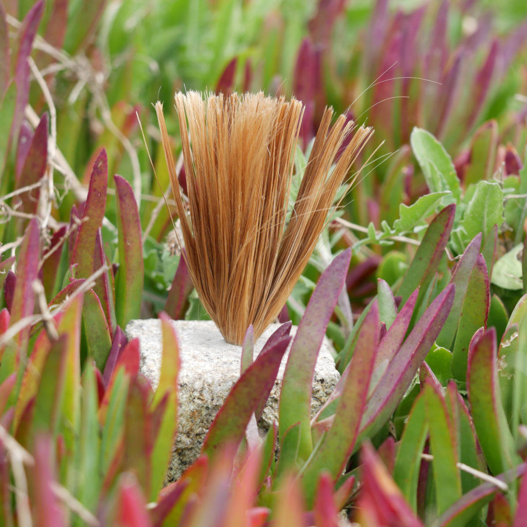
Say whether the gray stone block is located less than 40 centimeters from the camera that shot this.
yes

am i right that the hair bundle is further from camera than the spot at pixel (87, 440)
yes

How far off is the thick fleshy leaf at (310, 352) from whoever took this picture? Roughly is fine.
approximately 29 centimeters

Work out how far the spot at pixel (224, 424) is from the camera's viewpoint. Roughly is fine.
approximately 28 centimeters

